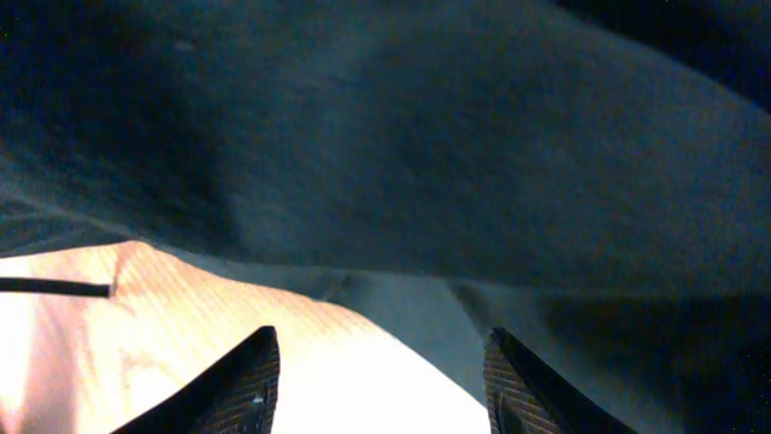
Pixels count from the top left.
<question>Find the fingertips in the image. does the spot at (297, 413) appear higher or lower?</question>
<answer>Lower</answer>
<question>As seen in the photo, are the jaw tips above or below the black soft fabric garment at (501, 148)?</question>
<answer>Below</answer>
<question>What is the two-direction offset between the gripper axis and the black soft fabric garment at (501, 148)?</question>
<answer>50 millimeters to the right / 29 millimeters up</answer>
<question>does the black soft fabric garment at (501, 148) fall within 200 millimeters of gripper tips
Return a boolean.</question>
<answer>True</answer>
